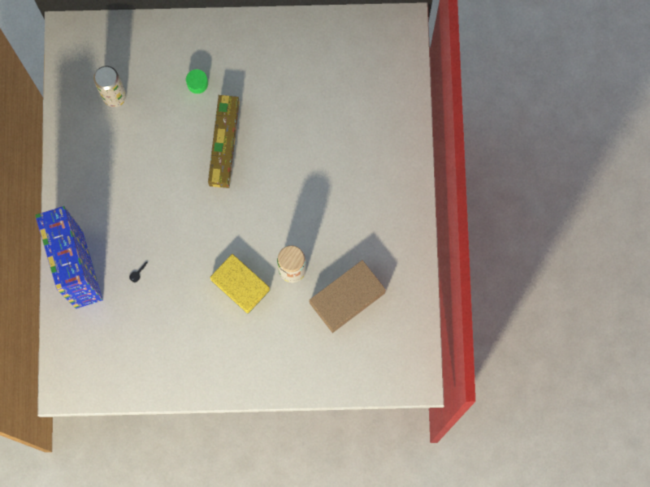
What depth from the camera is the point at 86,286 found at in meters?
2.977

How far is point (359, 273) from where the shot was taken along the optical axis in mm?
3115

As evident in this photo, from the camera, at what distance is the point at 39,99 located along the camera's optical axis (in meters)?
3.904

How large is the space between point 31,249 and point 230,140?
817 millimetres

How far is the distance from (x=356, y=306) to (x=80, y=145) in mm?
708

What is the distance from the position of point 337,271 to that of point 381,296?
0.358ft

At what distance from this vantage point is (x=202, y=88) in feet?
10.598

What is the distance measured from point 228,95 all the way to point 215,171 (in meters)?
0.192

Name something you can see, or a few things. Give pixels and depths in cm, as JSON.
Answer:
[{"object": "box", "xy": [68, 257], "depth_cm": 293.8}, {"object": "jar", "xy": [292, 264], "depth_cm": 304.6}]

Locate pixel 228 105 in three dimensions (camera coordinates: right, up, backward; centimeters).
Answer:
(-21.0, 30.2, -320.3)

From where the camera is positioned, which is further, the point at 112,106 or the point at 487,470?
the point at 487,470

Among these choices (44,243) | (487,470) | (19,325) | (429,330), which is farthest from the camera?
(487,470)

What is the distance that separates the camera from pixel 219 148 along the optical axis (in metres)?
3.182

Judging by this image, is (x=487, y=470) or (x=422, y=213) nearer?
(x=422, y=213)

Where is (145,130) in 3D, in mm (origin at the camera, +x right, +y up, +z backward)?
(-396, 249, -3235)

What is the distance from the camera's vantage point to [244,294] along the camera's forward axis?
3.122 m

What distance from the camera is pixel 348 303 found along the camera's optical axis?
3.101 meters

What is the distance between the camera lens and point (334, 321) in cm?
309.3
